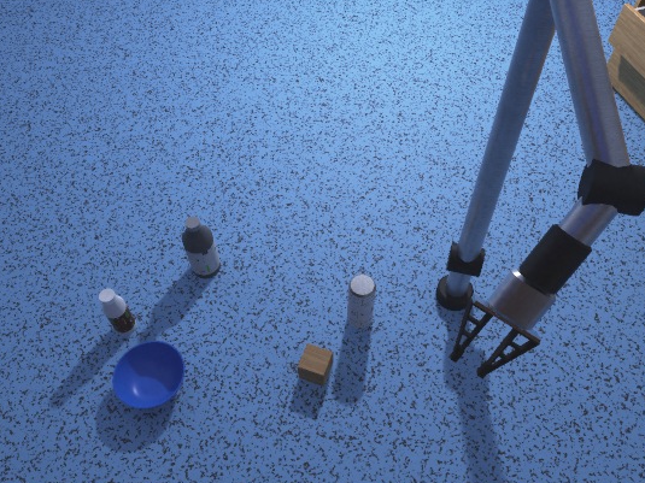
Q: Camera distance of the block at pixel 315,364? Answer in a sentence.
A: The block at pixel 315,364 appears at a camera distance of 109.4 cm.
Q: Camera distance of the bowl at pixel 148,375? Answer in a sentence.
A: The bowl at pixel 148,375 appears at a camera distance of 113.7 cm.
Q: Camera distance of the spot at 613,153? Answer in a sentence.
A: The spot at 613,153 appears at a camera distance of 65.0 cm.
Q: Camera distance of the bottle at pixel 200,248? Answer in a sentence.
A: The bottle at pixel 200,248 appears at a camera distance of 118.2 cm.
Q: Camera distance of the spot at 251,1? Answer in a sentence.
A: The spot at 251,1 appears at a camera distance of 190.1 cm.
Q: Camera distance of the spot at 418,170? Answer in a sentence.
A: The spot at 418,170 appears at a camera distance of 145.2 cm.
Q: How do the spot at 549,75 and the spot at 479,258 compare, which is closer to the camera? Answer in a sentence.
A: Of the spot at 549,75 and the spot at 479,258, the shallower in depth is the spot at 479,258.
